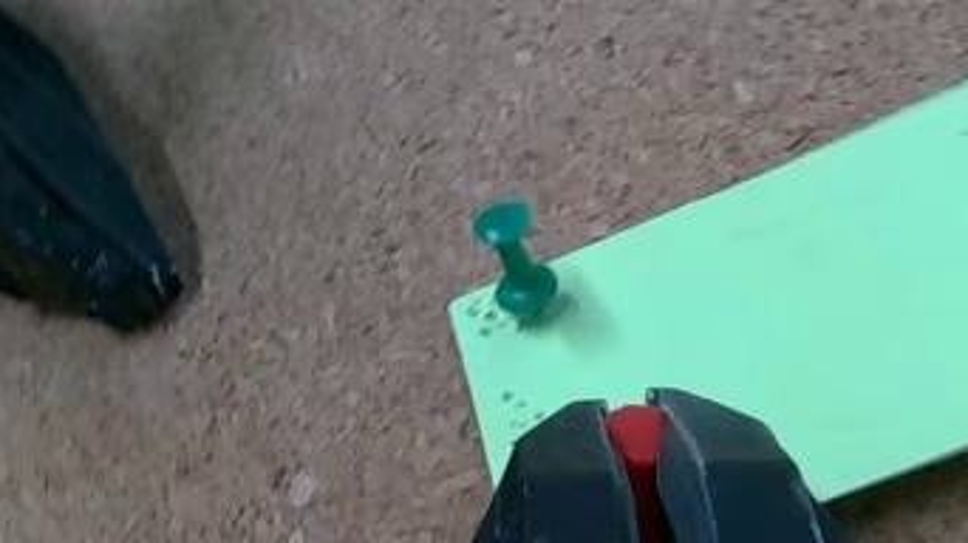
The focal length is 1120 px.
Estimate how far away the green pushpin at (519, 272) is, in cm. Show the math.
Actual size ~ 1.5 cm
Opposite edges: (492, 204), (537, 318)
Size in pixels = sqrt((537 - 492)**2 + (318 - 204)**2) = 123 px
Distance from the camera = focal length * actual size / size in pixels = 1120 * 1.5 / 123 = 13.7 cm
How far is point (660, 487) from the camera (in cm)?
9.1
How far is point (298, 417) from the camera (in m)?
0.137
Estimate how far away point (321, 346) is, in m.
0.143
